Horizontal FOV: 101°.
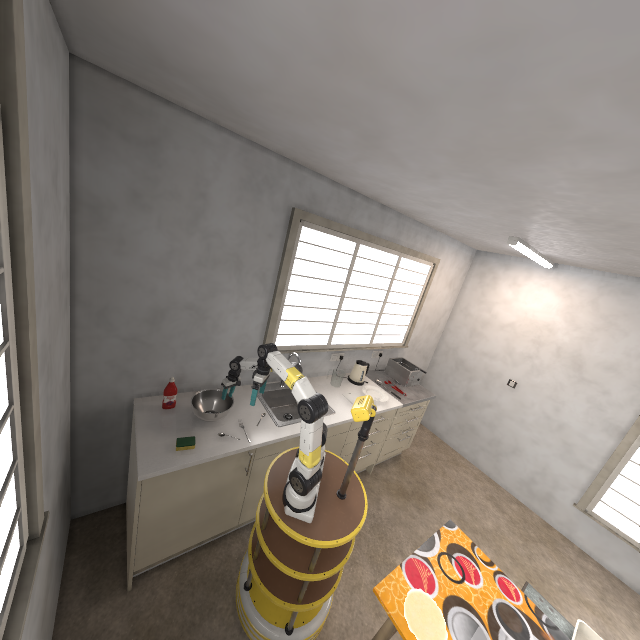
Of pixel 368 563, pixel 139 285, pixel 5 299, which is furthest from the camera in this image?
pixel 368 563

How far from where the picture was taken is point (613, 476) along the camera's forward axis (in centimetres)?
242.2

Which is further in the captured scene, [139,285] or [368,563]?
[368,563]

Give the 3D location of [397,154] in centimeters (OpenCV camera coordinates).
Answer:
(34.4, -73.5, 116.1)

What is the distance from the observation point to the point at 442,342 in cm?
375.9

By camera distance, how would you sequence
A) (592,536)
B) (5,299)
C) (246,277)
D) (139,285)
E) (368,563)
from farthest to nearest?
1. (592,536)
2. (368,563)
3. (246,277)
4. (139,285)
5. (5,299)

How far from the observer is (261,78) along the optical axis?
86.1 cm

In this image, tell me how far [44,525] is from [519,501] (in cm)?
406.5

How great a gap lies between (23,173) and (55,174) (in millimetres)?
641

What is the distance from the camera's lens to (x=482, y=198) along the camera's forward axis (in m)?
1.43

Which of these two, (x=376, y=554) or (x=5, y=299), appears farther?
(x=376, y=554)

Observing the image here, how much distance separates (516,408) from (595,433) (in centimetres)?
64.0

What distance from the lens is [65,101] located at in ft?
3.37

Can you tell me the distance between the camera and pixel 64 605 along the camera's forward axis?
139.7 cm

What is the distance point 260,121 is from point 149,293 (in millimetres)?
1092

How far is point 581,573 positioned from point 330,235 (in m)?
3.72

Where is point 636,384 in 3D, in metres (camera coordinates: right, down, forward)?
(2.847, 0.580, 2.351)

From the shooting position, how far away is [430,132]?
2.975 ft

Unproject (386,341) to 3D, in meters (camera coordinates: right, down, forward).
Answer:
(0.771, 0.249, 3.029)

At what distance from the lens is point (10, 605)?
603 millimetres

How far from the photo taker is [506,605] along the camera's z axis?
4.179 feet

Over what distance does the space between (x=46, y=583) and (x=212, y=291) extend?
1507mm

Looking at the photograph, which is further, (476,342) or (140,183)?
(476,342)
